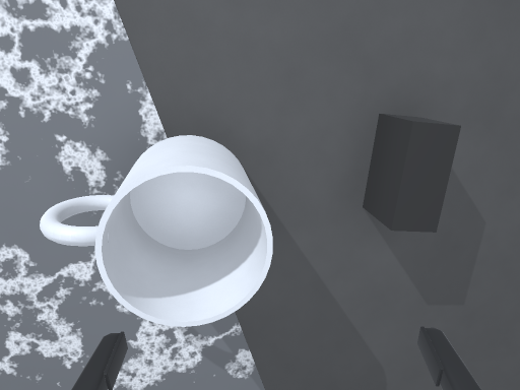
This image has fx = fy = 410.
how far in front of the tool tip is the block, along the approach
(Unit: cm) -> 15.0
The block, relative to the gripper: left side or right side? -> right
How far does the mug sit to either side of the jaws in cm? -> 6.5 to the left
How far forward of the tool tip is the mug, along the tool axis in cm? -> 16.0
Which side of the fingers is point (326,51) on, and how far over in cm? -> 4.1 to the right
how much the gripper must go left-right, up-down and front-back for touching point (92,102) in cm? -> 11.3 to the left; 2.7 up; 17.3 forward
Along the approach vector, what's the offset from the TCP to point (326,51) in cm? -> 20.4
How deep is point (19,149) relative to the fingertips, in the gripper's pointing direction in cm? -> 16.0
